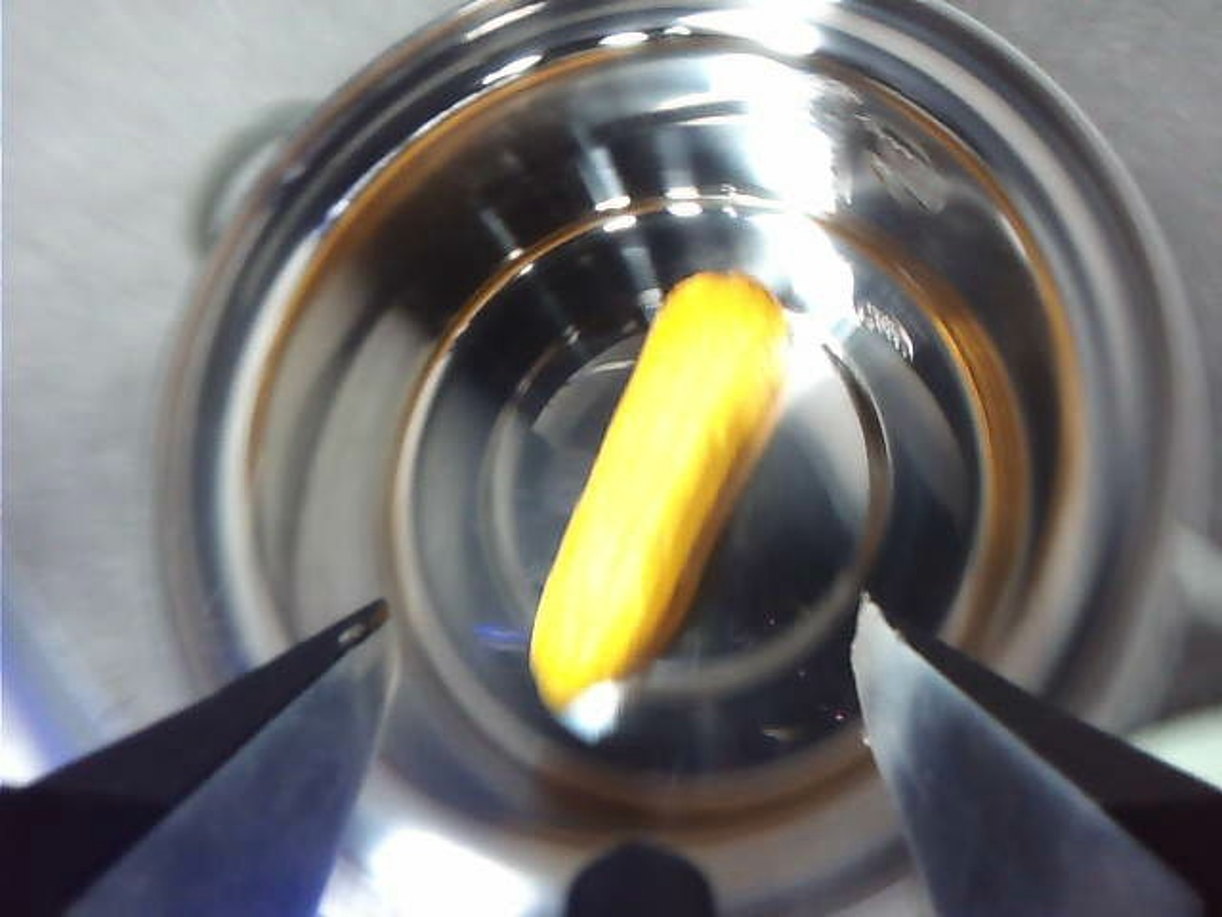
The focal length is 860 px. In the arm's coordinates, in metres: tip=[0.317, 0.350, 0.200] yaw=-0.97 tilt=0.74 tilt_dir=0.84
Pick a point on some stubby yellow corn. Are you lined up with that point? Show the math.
Stubby yellow corn: pixel (690, 430)
Where the gripper would land, going straight down: (725, 702)
Gap right in the image ≈ 0.000 m
Gap up in the image ≈ 0.065 m
Image right, in the arm's axes = (cos(yaw), sin(yaw)) = (cos(-0.97), sin(-0.97)) = (0.565, -0.825)
Image up, in the arm's axes = (-sin(yaw), cos(yaw)) = (0.825, 0.565)
Move = gap right × image right + gap up × image up = 0.000 × (0.565, -0.825) + 0.065 × (0.825, 0.565) = (0.054, 0.037) m
New position = tip + move = (0.317, 0.350) + (0.054, 0.037) = (0.371, 0.387) m
Length of the move = √(0.054² + 0.037²) = 0.065 m
Lined up (within 0.02 m)? 0.065 ≥ 0.02, so no
